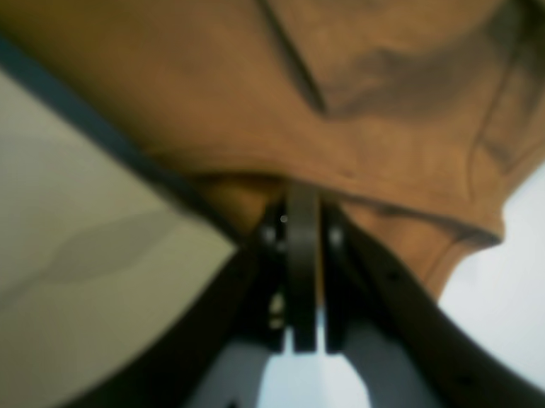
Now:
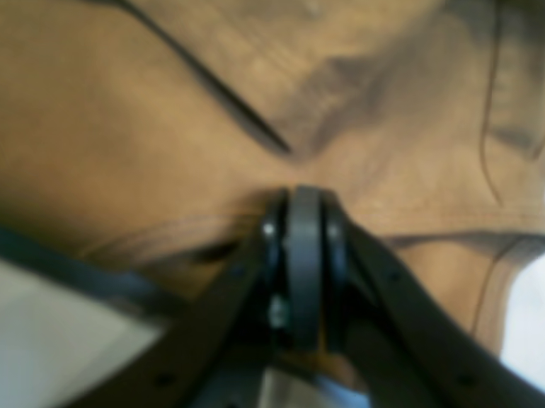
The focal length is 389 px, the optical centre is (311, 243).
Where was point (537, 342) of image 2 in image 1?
out of view
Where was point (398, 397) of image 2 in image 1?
on the gripper
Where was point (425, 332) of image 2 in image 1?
on the gripper
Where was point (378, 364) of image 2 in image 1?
on the gripper
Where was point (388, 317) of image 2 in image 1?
on the gripper
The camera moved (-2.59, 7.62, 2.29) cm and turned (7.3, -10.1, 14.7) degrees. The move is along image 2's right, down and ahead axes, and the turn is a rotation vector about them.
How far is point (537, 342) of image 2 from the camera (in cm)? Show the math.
Same point in image 1: out of view, so can't triangulate
Depth ≈ 14.4 cm
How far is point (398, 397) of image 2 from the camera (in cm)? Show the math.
Same point in image 1: it moves with the camera, so can't triangulate
Depth ≈ 7.0 cm
